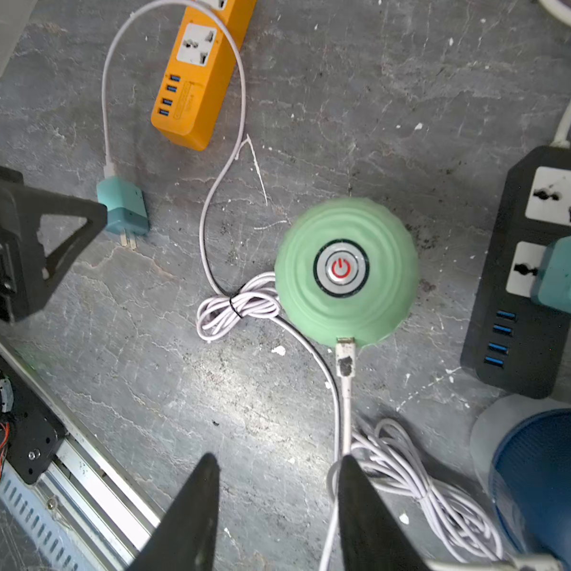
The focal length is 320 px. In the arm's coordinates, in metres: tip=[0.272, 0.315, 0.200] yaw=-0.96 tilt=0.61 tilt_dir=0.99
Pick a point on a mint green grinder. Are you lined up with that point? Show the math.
Mint green grinder: at (345, 269)
Going straight down, the gripper lands at: (338, 370)
Gap right in the picture ≈ 0.014 m
Gap up in the picture ≈ 0.066 m
Picture right, in the arm's axes = (cos(yaw), sin(yaw)) = (cos(-0.96), sin(-0.96)) = (0.574, -0.819)
Picture up, in the arm's axes = (-sin(yaw), cos(yaw)) = (0.819, 0.574)
Move = gap right × picture right + gap up × picture up = 0.014 × (0.574, -0.819) + 0.066 × (0.819, 0.574) = (0.062, 0.026) m
New position = tip + move = (0.272, 0.315) + (0.062, 0.026) = (0.334, 0.341) m
Length of the move = √(0.062² + 0.026²) = 0.067 m
Lined up (within 0.02 m)? 0.067 ≥ 0.02, so no
